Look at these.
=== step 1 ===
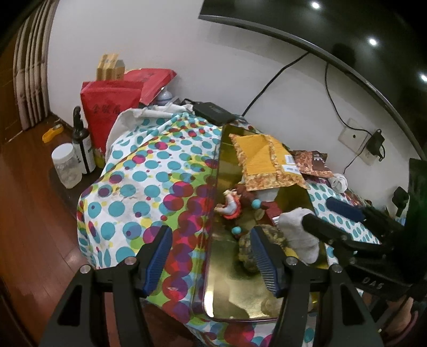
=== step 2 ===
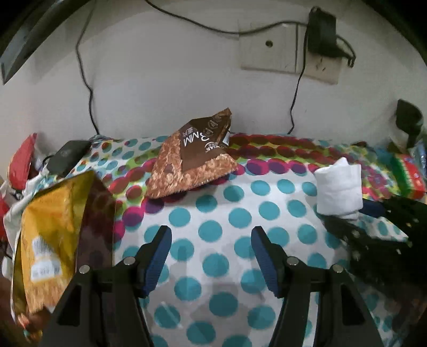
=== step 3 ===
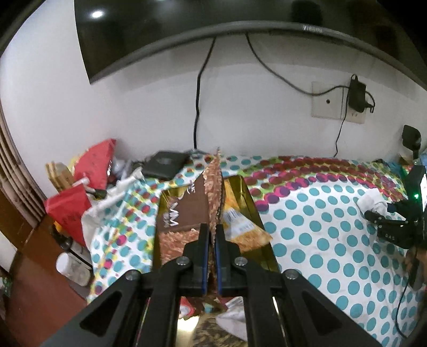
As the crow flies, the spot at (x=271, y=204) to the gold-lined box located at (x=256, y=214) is 8.6 cm.
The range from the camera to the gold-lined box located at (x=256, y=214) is 23.0 cm.
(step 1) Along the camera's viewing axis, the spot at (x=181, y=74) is 48.6 cm out.
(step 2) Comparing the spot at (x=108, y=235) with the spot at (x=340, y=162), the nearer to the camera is the spot at (x=340, y=162).
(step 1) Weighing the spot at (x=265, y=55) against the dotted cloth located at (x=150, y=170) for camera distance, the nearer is the dotted cloth located at (x=150, y=170).
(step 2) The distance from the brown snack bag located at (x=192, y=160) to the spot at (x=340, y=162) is 16.2 cm.
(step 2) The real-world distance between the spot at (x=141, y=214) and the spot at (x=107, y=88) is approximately 24.6 cm.
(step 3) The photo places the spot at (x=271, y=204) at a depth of 30.0 cm.
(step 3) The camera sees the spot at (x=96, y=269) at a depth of 26.3 cm.
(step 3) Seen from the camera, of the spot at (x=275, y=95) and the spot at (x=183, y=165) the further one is the spot at (x=183, y=165).
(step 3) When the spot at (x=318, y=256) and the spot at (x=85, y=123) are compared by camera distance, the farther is the spot at (x=85, y=123).
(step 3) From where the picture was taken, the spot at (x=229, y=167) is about 41.0 cm away.
